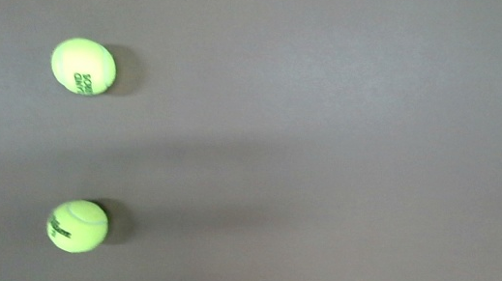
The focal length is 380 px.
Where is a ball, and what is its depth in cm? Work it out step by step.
Location: (82, 64)
Opposite edges: (71, 90), (95, 42)
Apparent size = sqrt((95 - 71)**2 + (90 - 42)**2) = 54 px
Physical size ~ 6.3 cm
Depth = focal length * physical size / apparent size = 380 * 6.3 / 54 = 44.3 cm
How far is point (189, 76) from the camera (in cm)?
50.0
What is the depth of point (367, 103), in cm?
52.0
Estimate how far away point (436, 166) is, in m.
0.54
